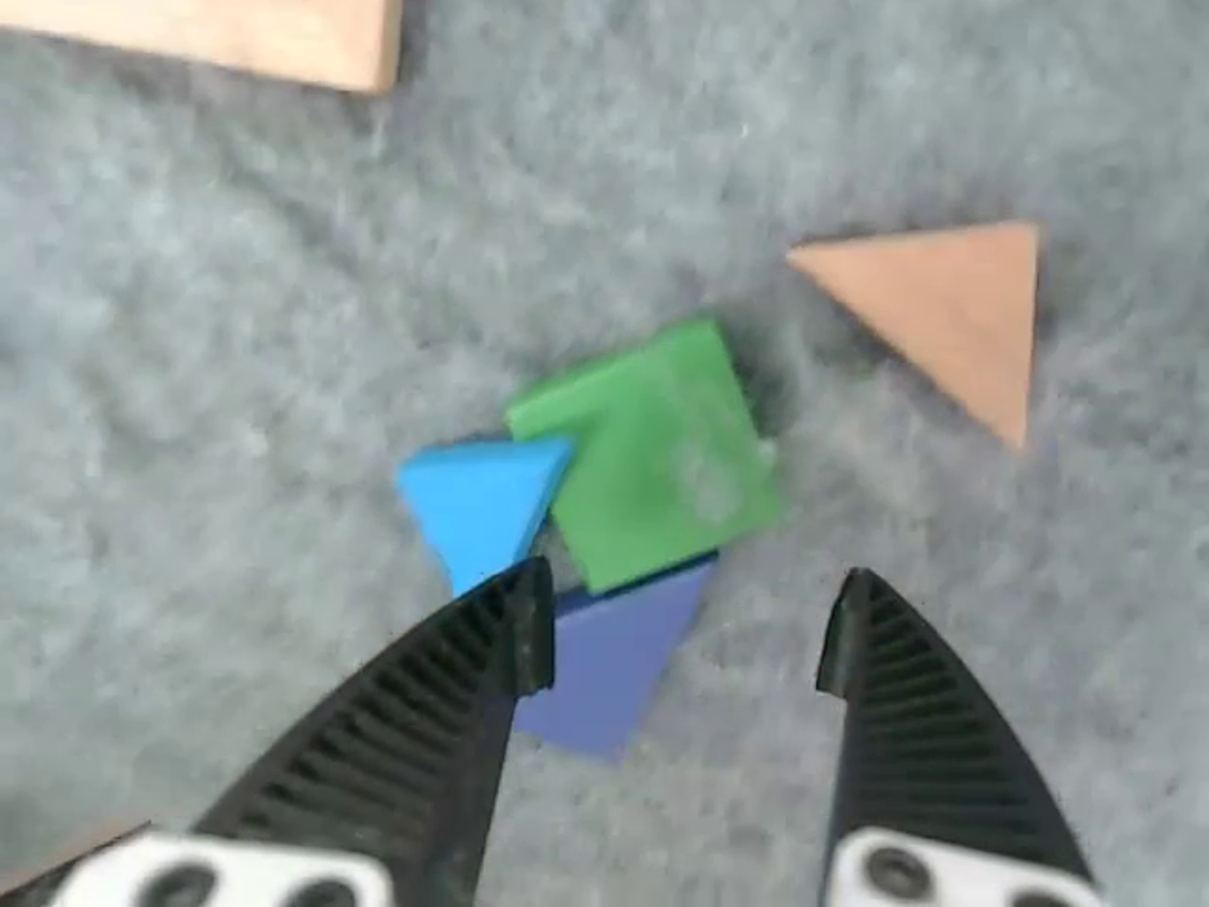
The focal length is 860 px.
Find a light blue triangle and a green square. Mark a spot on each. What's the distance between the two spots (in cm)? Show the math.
Light blue triangle: at (482, 499), depth ≈ 13.7 cm
Green square: at (662, 452), depth ≈ 13.8 cm
Difference across the image ≈ 3.0 cm
Depth difference = 13.8 - 13.7 = 0.1 cm
Distance = √(difference across the image² + depth difference²) = √(3.0² + 0.1²) = 3.0 cm
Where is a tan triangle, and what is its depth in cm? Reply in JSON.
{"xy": [945, 312], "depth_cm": 12.8}
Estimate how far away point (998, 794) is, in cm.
8.5
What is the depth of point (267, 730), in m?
0.173
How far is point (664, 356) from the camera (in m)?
0.132
